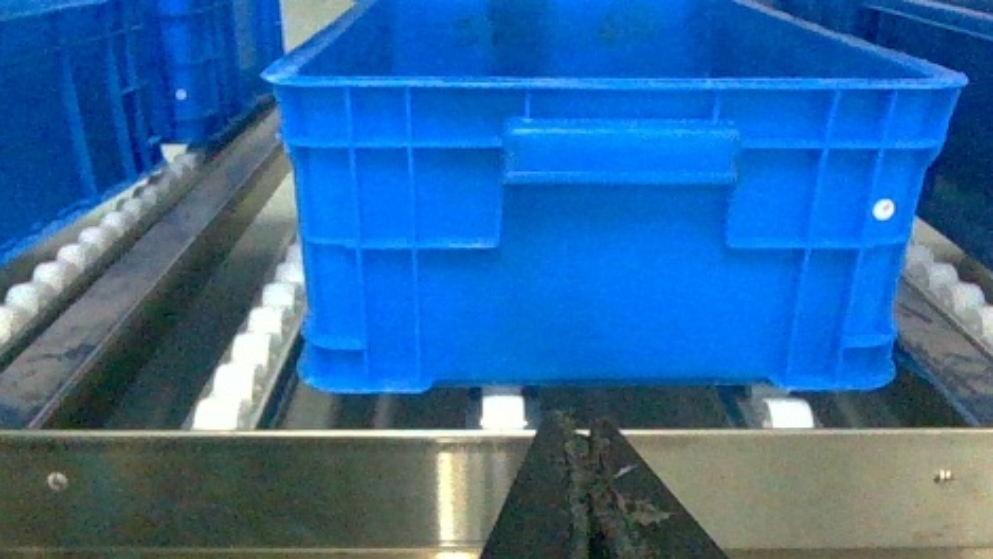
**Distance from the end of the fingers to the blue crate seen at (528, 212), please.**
That's about 30.2 centimeters.

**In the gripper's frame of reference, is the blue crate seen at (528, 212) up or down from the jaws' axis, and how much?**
Go 10.1 centimeters down.

